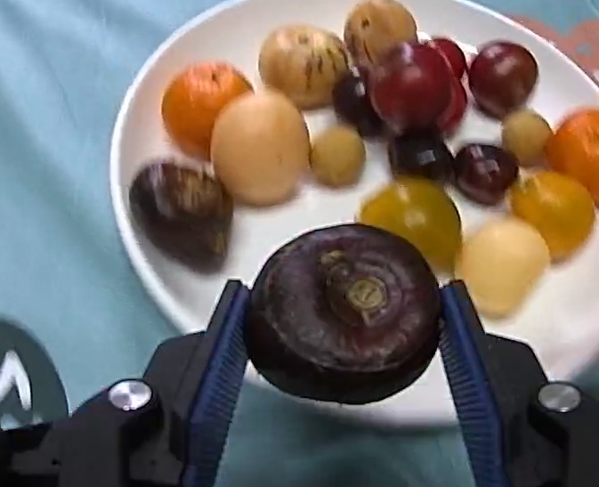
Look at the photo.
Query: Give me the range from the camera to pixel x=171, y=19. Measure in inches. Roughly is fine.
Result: 13 inches
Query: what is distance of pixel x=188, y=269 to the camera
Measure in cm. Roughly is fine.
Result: 22 centimetres
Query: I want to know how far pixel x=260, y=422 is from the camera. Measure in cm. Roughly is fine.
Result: 20 centimetres
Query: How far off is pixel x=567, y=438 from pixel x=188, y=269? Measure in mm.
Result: 168 millimetres
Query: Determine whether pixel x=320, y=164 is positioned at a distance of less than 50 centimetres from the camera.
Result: yes
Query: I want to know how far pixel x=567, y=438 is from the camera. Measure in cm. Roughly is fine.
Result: 7 centimetres
